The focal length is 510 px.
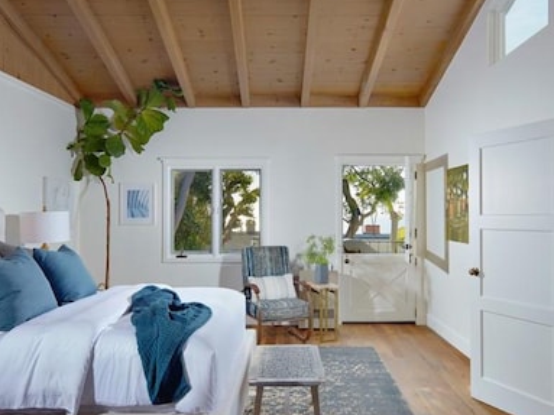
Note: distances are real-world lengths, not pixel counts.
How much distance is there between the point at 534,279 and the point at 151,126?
4071 mm

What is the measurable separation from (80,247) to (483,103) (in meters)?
4.69

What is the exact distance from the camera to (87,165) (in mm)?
5649

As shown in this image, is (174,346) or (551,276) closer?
(174,346)

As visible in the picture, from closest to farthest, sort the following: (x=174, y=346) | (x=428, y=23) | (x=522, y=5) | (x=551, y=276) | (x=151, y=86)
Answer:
(x=174, y=346), (x=551, y=276), (x=522, y=5), (x=428, y=23), (x=151, y=86)

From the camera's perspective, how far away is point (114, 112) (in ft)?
18.4

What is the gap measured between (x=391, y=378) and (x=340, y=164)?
2.77m

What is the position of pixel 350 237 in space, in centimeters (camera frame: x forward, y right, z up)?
(621, 90, -37)

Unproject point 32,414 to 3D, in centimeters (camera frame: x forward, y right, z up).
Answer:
(244, -117, -99)

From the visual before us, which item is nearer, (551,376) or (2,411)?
(2,411)

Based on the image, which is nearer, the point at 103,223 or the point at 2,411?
the point at 2,411

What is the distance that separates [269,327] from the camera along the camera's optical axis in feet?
19.6

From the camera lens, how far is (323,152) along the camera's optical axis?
20.1 ft

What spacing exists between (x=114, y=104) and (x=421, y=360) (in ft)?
13.3

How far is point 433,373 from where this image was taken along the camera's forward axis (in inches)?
167

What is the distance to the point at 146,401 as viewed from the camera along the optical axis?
2418 mm

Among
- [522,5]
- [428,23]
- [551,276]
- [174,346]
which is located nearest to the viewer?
[174,346]

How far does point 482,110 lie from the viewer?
173 inches

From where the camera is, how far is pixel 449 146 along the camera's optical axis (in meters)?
5.23

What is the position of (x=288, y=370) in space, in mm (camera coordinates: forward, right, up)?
(2913, 67, -932)

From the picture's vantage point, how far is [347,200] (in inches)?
245

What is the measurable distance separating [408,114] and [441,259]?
1.83 meters

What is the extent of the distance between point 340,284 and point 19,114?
3.88 meters
